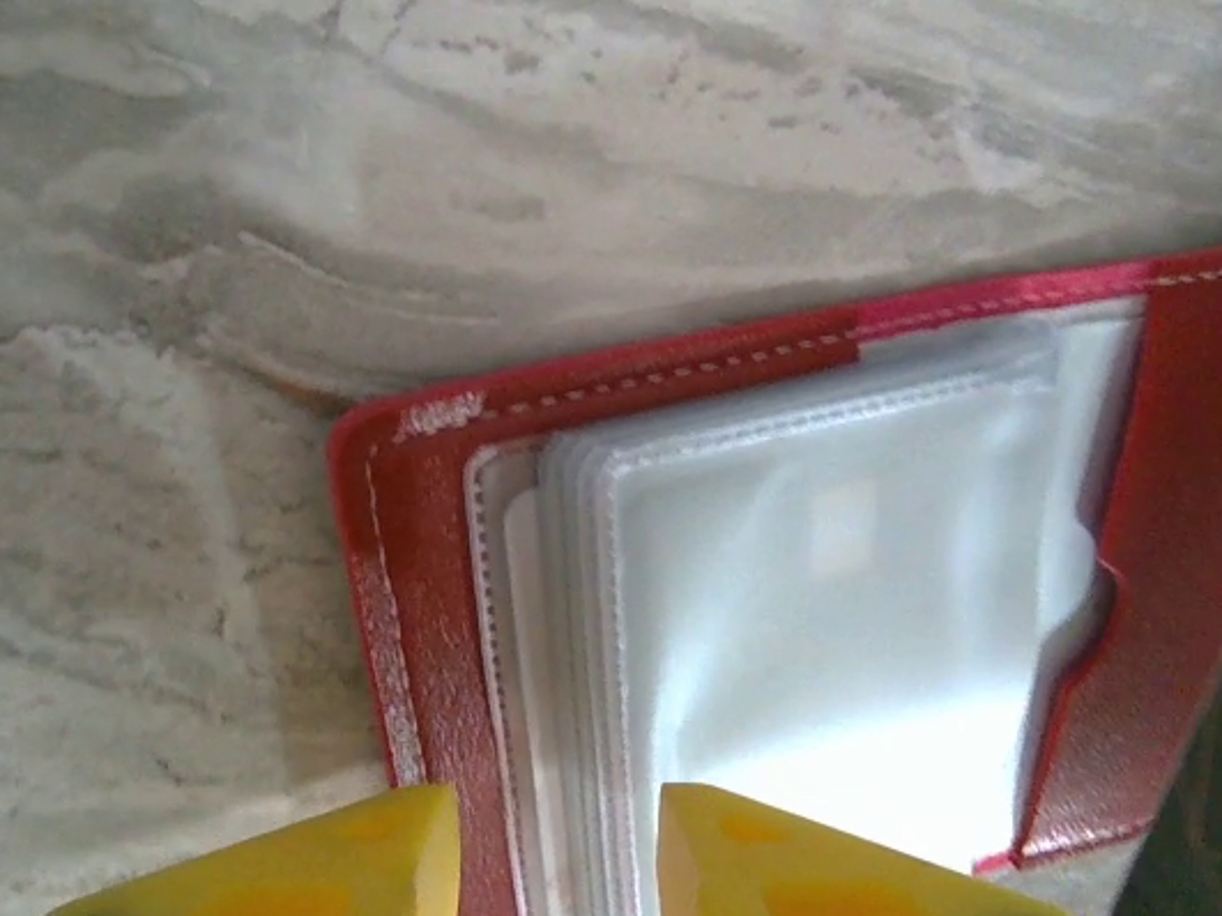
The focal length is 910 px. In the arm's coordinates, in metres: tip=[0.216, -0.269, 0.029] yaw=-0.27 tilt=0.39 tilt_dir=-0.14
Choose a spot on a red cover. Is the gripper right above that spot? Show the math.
Red cover: at (1186, 528)
Spot straight below the gripper: (528, 780)
Gap right in the picture ≈ 0.102 m
Gap up in the picture ≈ 0.013 m
Picture right, in the arm's axes = (cos(yaw), sin(yaw)) = (cos(-0.27), sin(-0.27)) = (0.964, -0.267)
Picture up, in the arm's axes = (-sin(yaw), cos(yaw)) = (0.267, 0.964)
Move = gap right * picture right + gap up * picture up = 0.102 * (0.964, -0.267) + 0.013 * (0.267, 0.964) = (0.102, -0.015) m
New position = tip + move = (0.216, -0.269) + (0.102, -0.015) = (0.318, -0.284) m
Distance to move = sqrt(0.102^2 + (-0.015)^2) = 0.103 m
Lined up (within 0.02 m)? 0.103 >= 0.02, so no
